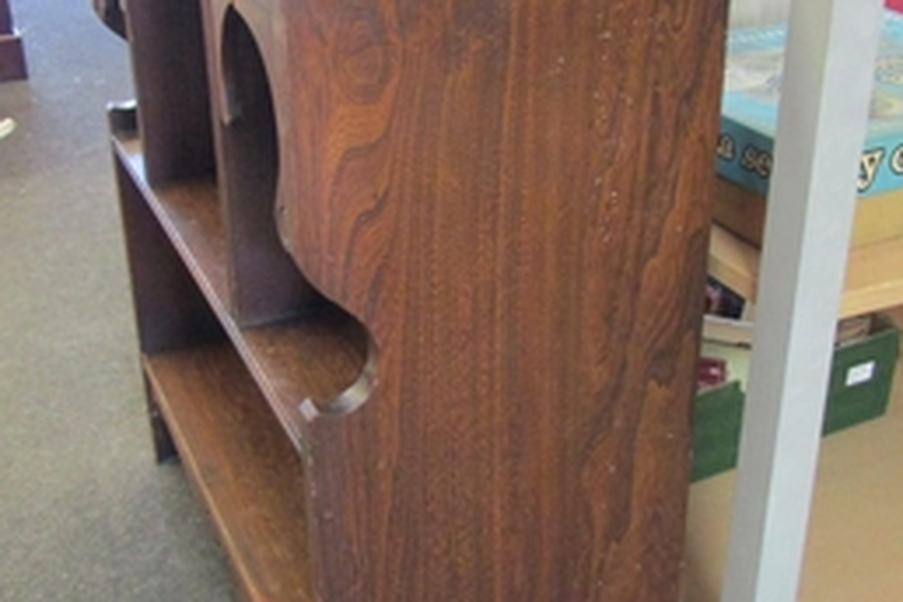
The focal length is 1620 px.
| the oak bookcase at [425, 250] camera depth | 1234 mm |
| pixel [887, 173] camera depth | 1314 mm |
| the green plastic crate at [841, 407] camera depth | 1765 mm |
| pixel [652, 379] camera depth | 1371 mm |
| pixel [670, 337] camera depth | 1361 mm |
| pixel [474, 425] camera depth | 1315 mm |
